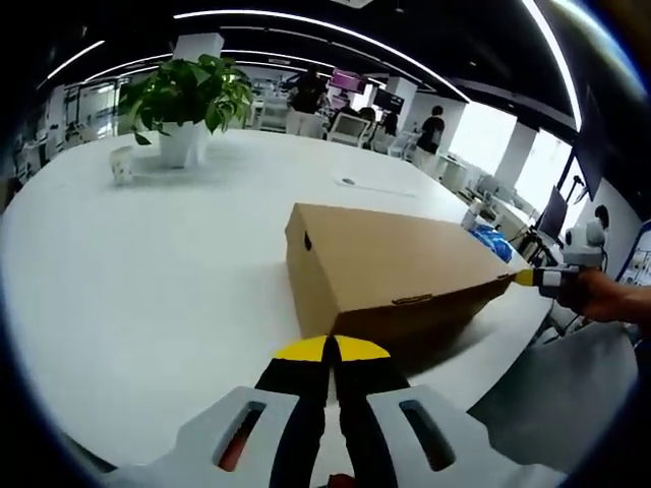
How far is the brown cardboard shoe box at (392, 268) from me, looking through this camera?
163 mm
Estimate depth: the surface at (328, 73).
5155 mm
Tell which is farther away: the surface at (265, 198) or the surface at (380, 111).
the surface at (380, 111)
Find the distance between the potted plant at (188, 97) and the camera.
294 mm
Find out if the surface at (441, 255) is farther than 98 mm from the camera
yes
Range to the surface at (423, 140)?
3189 mm
For the surface at (345, 348) and the surface at (202, 201), which is farther from the camera?
the surface at (202, 201)
Please estimate how far the potted plant at (188, 97) lies from the brown cardboard shoe box at (392, 268).
495 mm
